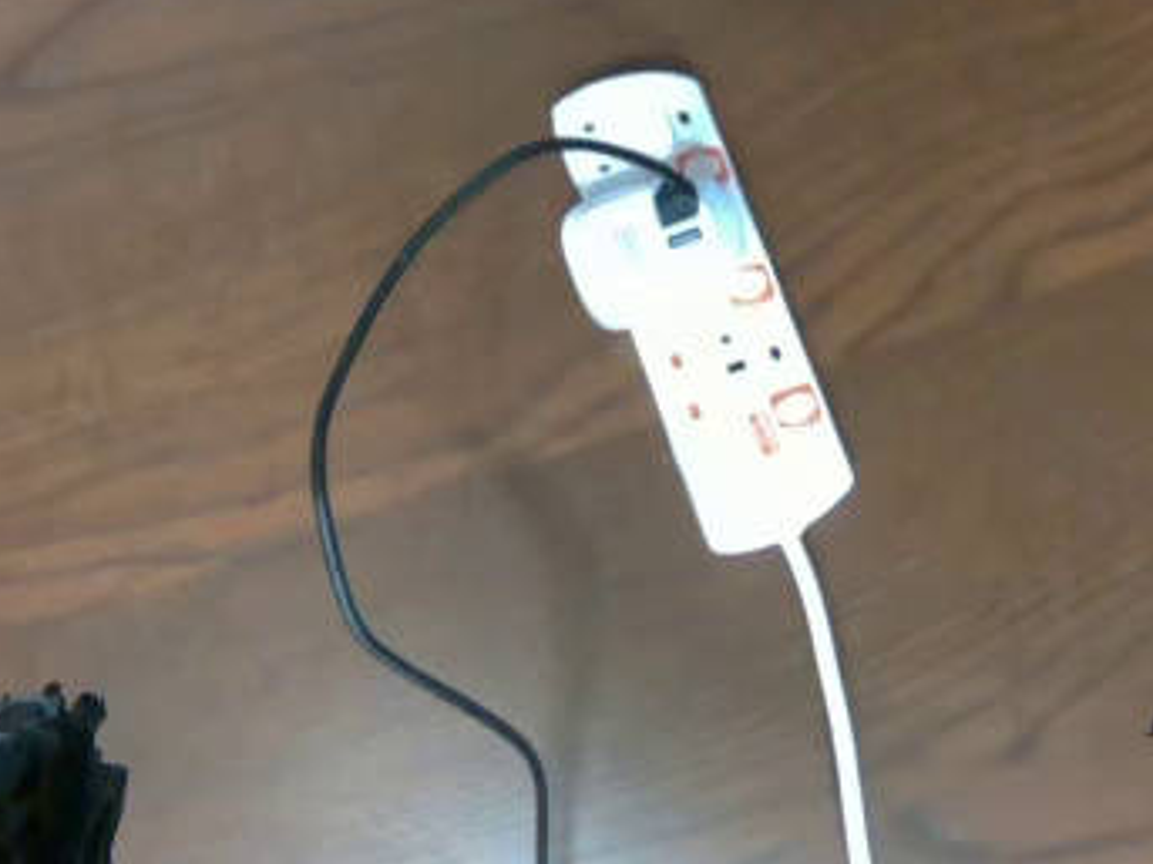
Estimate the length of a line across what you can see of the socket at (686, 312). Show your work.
Physical size ≈ 6.5 cm
Edges: (633, 334), (777, 277)
Apparent size = √((777 - 633)² + (334 - 277)²) = 155 px
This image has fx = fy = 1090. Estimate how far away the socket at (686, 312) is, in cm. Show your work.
Depth = focal length × physical size / apparent size = 1090 × 6.5 / 155 = 45.7 cm
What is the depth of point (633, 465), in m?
0.470
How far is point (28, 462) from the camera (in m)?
0.483
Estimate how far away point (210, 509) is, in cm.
47.6
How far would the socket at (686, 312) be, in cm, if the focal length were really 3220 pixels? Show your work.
Depth = focal length × physical size / apparent size = 3220 × 6.5 / 155 = 135.0 cm
